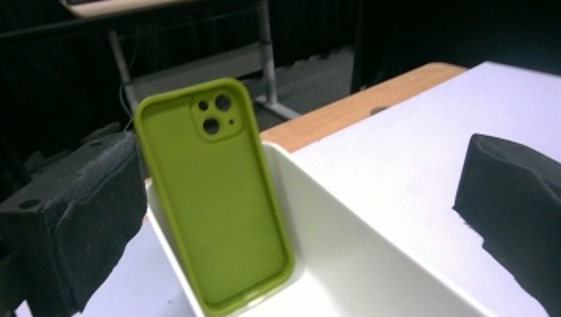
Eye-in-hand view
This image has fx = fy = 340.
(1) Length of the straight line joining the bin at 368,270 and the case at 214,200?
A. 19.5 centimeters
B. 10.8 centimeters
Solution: B.
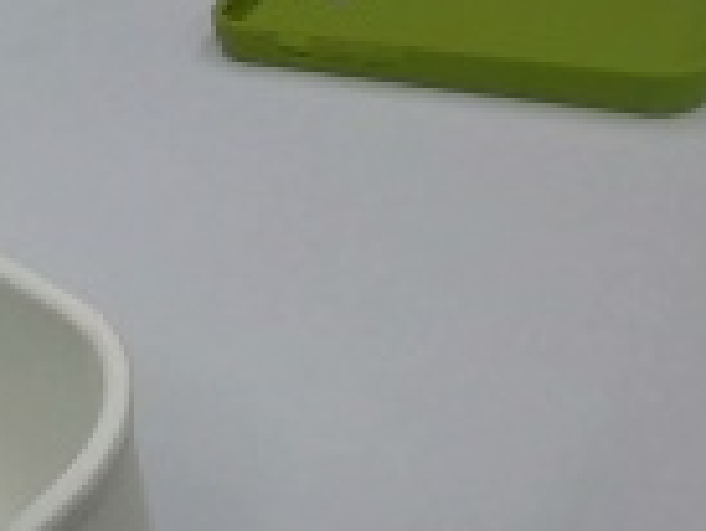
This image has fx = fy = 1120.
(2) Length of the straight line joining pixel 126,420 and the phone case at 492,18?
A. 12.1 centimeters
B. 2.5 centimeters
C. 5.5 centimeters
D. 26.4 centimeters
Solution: D.
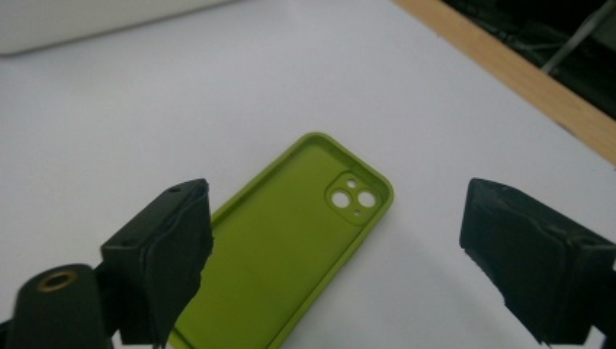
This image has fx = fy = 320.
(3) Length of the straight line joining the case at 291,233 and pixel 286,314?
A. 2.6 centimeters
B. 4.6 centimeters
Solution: B.
